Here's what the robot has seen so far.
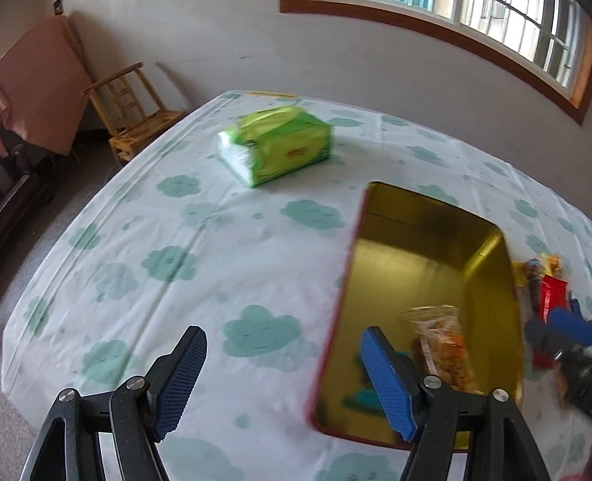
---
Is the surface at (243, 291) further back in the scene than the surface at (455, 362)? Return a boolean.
true

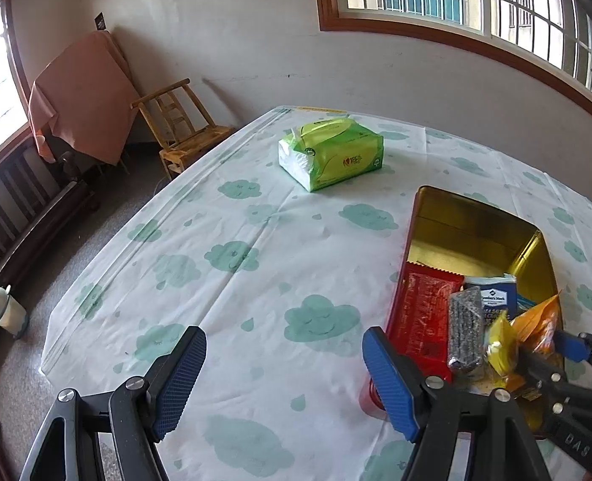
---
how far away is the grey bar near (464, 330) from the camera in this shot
14.4 centimetres

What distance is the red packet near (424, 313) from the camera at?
17.6 centimetres

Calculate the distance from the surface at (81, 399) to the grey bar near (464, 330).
21.2 centimetres

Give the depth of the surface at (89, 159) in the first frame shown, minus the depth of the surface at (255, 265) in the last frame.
121.8 centimetres

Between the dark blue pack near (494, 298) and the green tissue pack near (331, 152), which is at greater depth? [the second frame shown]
the green tissue pack

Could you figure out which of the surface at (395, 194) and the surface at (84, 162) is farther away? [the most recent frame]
the surface at (84, 162)

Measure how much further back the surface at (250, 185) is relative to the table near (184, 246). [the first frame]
5.5 centimetres

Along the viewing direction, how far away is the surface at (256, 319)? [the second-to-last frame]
21.2 centimetres

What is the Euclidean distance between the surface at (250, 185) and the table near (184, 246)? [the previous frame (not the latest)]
11.1 centimetres

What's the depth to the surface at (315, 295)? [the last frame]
23.6 centimetres

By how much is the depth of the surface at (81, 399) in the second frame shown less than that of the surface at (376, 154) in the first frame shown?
33.2 centimetres

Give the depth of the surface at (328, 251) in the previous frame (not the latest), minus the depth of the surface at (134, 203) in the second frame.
-122.4 centimetres

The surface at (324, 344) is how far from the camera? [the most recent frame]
20.2 centimetres

